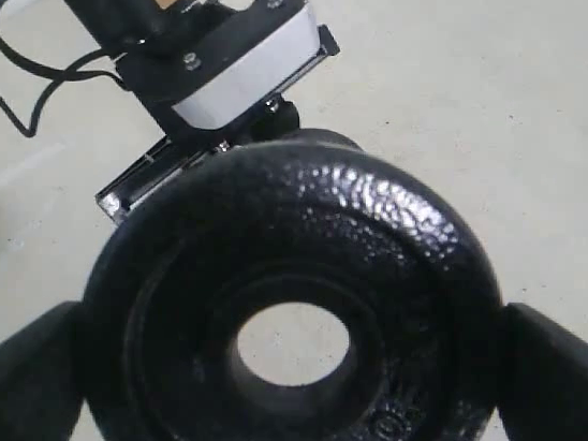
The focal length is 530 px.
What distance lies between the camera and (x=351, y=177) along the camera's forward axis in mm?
95

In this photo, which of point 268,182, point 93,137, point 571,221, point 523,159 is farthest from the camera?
point 93,137

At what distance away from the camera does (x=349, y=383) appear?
111 mm

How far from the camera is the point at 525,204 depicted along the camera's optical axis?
0.38 meters

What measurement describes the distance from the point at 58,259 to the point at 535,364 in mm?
468

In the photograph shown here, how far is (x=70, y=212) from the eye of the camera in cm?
52.3

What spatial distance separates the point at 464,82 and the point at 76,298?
0.39 metres

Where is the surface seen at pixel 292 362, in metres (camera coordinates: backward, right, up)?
(-0.362, -0.001, -0.095)

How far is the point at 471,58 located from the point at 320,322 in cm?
28.7

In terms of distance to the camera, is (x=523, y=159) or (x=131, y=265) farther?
(x=523, y=159)

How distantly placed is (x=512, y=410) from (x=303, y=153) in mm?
68

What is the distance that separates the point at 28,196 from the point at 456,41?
1.510 feet

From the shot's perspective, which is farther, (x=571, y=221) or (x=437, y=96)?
(x=437, y=96)

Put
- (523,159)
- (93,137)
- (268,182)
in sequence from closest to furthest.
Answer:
(268,182) → (523,159) → (93,137)

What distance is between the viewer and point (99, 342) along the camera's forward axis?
0.347 ft

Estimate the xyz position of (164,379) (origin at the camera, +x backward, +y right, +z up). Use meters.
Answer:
(-0.108, -0.026, -0.032)

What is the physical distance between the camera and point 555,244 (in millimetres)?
356

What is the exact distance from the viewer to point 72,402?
0.362 ft

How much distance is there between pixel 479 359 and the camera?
10.4 centimetres

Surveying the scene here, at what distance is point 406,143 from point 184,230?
14.69 inches

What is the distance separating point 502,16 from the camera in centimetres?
50.5

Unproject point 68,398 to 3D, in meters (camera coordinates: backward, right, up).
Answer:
(-0.109, -0.045, -0.035)

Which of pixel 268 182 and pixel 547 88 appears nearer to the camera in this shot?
pixel 268 182
